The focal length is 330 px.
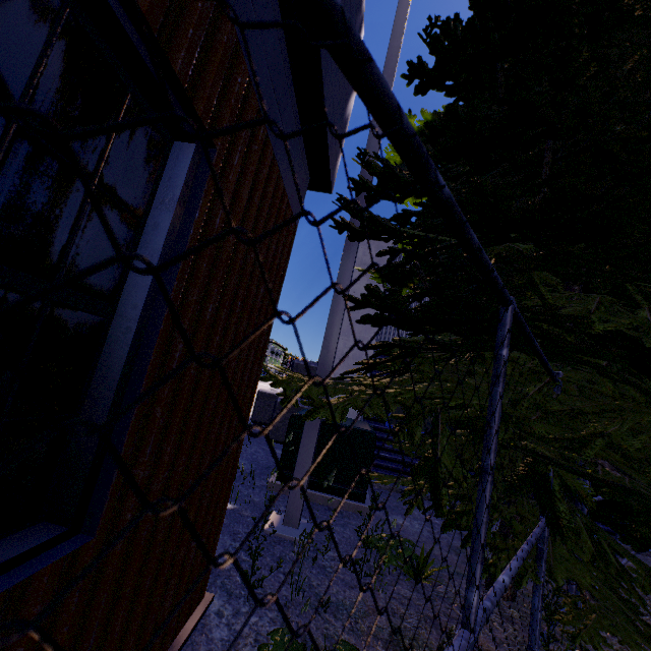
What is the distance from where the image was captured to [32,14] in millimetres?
742

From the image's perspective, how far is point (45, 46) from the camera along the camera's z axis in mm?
781

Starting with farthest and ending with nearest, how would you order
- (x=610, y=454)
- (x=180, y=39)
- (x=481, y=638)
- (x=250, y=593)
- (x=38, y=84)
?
(x=481, y=638)
(x=610, y=454)
(x=180, y=39)
(x=38, y=84)
(x=250, y=593)

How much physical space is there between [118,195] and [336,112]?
2091mm

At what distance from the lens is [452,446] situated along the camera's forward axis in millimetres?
3035

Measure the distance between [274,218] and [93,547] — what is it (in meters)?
1.90

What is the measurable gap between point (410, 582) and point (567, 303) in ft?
9.66

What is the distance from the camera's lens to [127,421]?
115 centimetres

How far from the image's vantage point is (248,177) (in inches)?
66.7

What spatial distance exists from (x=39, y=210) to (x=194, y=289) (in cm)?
60

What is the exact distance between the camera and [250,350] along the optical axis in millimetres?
2287

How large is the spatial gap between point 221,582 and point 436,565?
7.54ft

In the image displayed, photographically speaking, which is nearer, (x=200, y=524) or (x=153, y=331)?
(x=153, y=331)

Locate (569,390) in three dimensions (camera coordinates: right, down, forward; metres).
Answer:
(2.00, 0.53, 2.67)

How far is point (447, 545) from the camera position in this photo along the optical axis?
4.10 metres

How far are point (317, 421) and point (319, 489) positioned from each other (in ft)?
5.08

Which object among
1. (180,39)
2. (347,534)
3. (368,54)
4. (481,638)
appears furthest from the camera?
(347,534)

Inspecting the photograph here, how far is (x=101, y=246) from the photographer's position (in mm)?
1054

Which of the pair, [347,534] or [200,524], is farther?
[347,534]

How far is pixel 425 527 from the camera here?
15.0ft

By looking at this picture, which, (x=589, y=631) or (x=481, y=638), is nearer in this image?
(x=589, y=631)

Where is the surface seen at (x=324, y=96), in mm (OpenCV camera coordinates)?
(-3, -1493, 2119)

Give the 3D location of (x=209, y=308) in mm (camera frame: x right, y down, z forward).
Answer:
(-555, -80, 1552)
